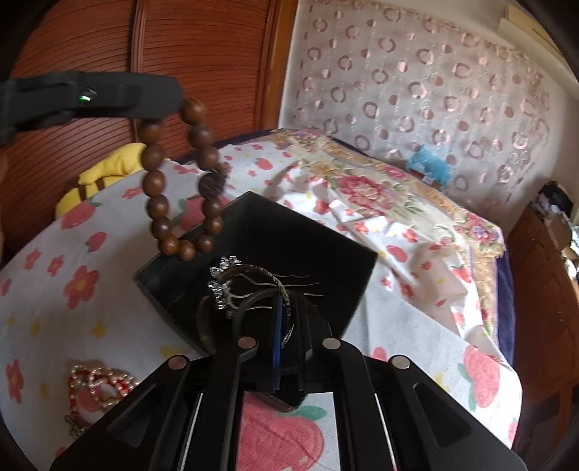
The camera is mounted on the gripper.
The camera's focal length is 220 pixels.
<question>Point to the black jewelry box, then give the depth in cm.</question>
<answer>x=275, y=236, 20 cm</answer>
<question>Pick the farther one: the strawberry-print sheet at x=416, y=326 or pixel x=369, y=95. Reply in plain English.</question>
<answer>Of the strawberry-print sheet at x=416, y=326 and pixel x=369, y=95, the more remote from the camera is pixel x=369, y=95.</answer>
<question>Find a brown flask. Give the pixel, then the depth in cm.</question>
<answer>I can't answer that: there isn't a brown flask in the photo.</answer>
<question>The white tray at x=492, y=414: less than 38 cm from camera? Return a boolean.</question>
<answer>I'd need a view that shows the white tray, and this one doesn't.</answer>
